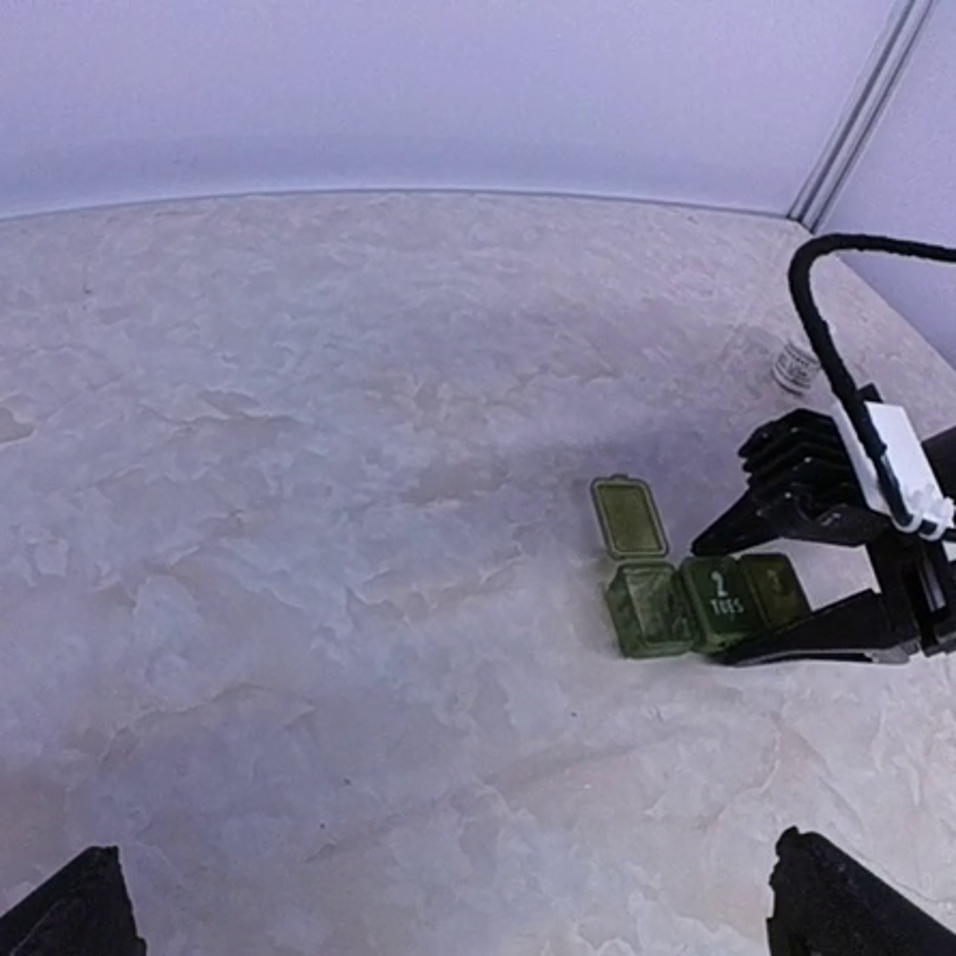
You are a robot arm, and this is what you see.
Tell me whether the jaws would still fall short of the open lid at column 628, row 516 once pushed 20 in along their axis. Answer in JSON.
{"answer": false}

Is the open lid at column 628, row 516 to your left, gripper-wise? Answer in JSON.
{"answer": false}

